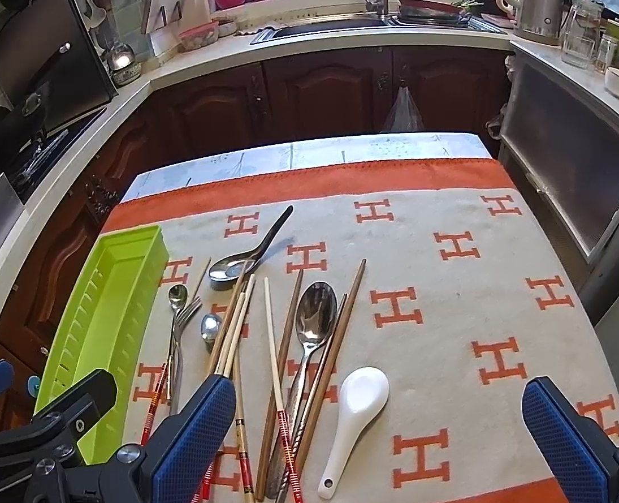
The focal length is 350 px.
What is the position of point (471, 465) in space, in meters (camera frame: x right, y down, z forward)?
(0.123, 0.171, 0.215)

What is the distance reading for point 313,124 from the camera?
1029mm

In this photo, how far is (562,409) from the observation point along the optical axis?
2.71 inches

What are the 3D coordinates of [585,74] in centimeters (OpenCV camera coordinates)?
(63.0, -46.2, 55.9)

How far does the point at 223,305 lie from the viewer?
378 millimetres

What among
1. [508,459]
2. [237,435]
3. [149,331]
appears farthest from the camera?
[149,331]

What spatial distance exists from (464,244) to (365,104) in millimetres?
745

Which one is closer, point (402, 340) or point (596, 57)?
point (402, 340)

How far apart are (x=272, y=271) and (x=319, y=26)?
103.4cm

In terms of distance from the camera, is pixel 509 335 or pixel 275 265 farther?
pixel 275 265

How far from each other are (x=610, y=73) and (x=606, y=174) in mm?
232

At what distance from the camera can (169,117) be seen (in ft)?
3.26

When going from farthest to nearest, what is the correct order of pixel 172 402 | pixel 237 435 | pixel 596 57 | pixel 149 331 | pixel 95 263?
pixel 596 57
pixel 95 263
pixel 149 331
pixel 172 402
pixel 237 435

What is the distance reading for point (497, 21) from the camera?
909mm

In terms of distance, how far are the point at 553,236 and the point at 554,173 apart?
168 mm

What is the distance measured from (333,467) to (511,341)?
204 millimetres

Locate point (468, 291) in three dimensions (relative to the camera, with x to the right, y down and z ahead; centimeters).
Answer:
(16.5, 4.1, 33.3)

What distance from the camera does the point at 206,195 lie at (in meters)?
0.53

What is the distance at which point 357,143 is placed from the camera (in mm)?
576

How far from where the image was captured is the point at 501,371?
266 mm

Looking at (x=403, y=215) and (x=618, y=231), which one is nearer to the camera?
(x=403, y=215)

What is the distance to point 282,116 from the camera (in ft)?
3.31

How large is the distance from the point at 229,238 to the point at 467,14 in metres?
1.14
